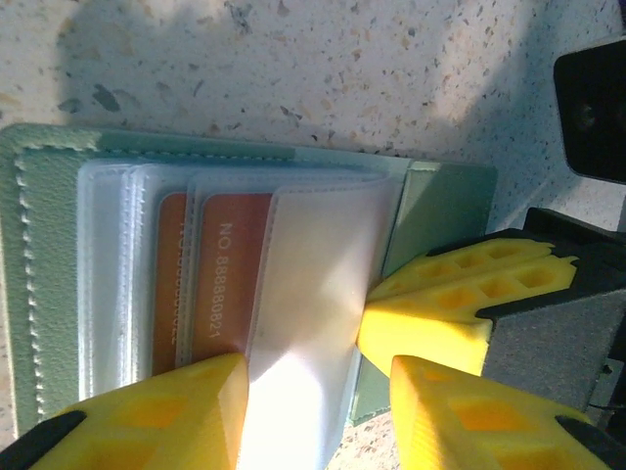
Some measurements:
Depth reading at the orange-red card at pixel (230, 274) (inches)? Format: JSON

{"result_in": 3.3}

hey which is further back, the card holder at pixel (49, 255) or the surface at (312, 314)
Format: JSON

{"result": "surface at (312, 314)"}

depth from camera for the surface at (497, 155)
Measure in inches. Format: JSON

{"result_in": 6.1}

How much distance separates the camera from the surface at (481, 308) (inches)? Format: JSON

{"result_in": 3.9}

